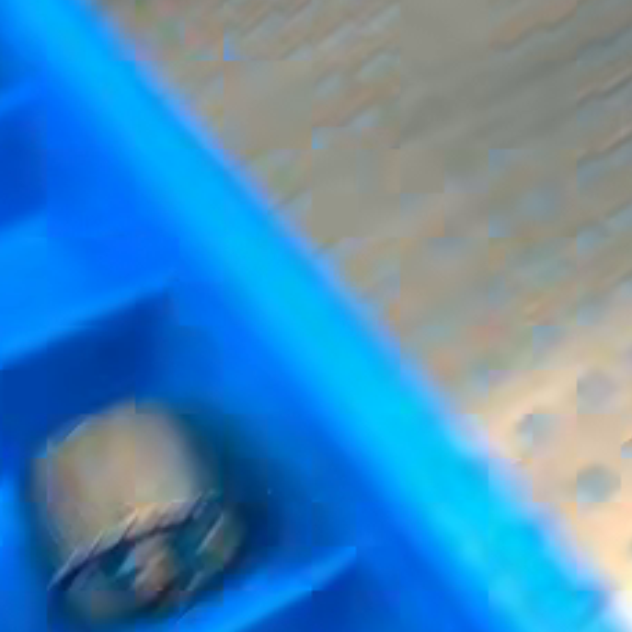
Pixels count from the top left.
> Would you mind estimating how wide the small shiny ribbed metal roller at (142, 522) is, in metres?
0.028m
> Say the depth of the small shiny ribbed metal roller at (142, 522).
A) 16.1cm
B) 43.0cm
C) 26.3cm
A
